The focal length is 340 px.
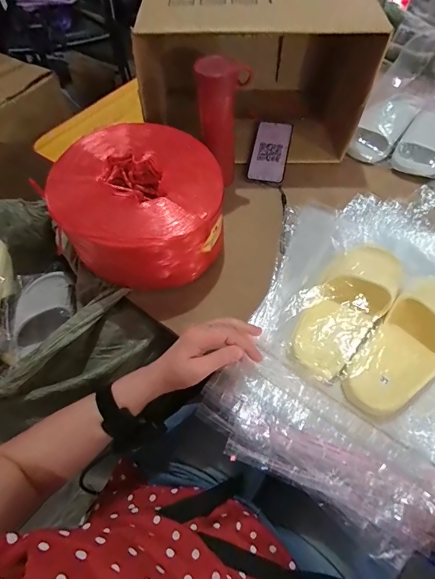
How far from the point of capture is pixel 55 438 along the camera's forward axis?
1.334 feet

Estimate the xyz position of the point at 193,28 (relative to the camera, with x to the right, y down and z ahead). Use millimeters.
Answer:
(-40, -439, 565)

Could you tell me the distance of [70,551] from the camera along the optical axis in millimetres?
255

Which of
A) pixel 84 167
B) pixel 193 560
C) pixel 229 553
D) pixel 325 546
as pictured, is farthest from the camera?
pixel 84 167

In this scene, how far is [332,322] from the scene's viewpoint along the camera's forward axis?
0.441m

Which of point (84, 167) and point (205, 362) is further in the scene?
point (84, 167)

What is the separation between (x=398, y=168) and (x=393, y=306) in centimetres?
40.5

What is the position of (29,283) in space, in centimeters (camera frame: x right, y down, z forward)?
(-38.1, -1.3, 68.0)

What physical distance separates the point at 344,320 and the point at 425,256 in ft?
0.825

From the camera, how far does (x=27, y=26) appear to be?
168.5cm

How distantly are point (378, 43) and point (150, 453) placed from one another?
77.1 centimetres

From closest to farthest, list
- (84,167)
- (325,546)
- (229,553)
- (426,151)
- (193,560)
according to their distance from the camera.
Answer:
(193,560) < (229,553) < (325,546) < (84,167) < (426,151)

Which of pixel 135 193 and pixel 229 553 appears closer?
pixel 229 553

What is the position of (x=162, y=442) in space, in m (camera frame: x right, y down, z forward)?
(-0.090, 0.252, 0.554)

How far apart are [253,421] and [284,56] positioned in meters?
0.850

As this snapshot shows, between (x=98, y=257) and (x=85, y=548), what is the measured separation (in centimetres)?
44.1

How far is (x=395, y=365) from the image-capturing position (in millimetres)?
449

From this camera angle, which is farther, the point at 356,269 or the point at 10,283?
the point at 10,283

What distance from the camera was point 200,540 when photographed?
0.376 m

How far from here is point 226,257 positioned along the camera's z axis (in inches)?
23.62

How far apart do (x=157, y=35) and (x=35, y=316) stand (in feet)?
1.704

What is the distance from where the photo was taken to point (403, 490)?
1.277 feet

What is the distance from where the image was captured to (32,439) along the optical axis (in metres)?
0.407
